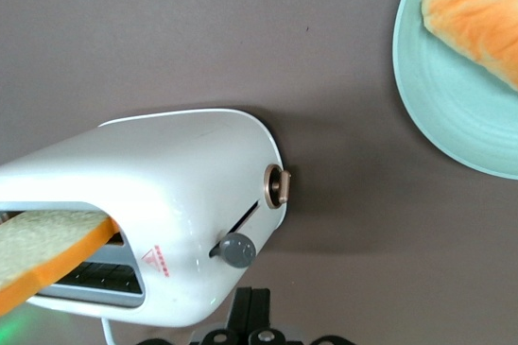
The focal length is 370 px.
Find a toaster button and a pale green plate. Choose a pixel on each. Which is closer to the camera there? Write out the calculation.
Toaster button: pixel (236, 250), depth: about 22.7 cm
Pale green plate: pixel (445, 123), depth: about 28.2 cm
Comparison: 22.7 < 28.2
Closer: toaster button
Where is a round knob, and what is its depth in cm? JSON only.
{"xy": [276, 186], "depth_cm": 31.8}
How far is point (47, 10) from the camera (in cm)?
37.6
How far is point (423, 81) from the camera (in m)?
0.277
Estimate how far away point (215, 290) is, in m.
0.240
